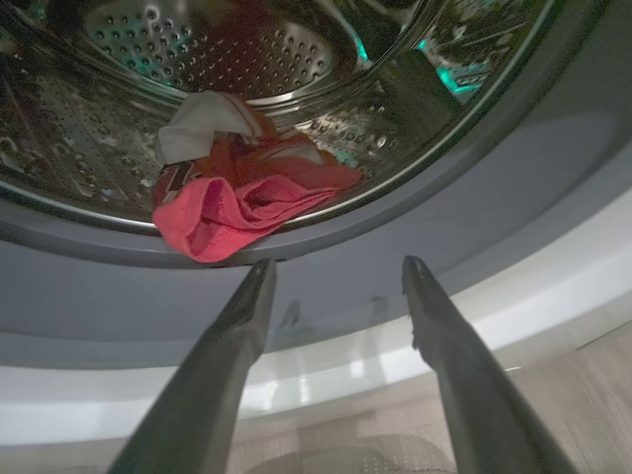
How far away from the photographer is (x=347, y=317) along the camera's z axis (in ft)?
0.603

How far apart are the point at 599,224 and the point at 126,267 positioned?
24.2 cm

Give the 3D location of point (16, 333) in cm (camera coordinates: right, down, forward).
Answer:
(-12.8, 4.1, 14.7)

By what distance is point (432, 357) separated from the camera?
0.078 metres

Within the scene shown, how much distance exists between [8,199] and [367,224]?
0.652 feet

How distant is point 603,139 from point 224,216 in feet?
0.682

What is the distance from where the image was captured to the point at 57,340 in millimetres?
156

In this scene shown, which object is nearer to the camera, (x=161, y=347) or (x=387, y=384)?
(x=161, y=347)

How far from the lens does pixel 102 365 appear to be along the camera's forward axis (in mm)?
167

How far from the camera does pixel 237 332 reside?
0.083 m

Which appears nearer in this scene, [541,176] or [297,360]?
[541,176]

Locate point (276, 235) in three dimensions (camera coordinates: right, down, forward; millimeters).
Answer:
(-29, -1, 244)

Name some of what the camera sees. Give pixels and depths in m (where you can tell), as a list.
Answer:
- drum (225, 60)
- clothes (238, 198)
- grey gasket (521, 198): 0.139 m

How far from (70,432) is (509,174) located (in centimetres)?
29.8

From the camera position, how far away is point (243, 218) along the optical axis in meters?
0.231

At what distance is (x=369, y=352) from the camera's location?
0.712 feet

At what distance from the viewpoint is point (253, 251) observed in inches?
9.19
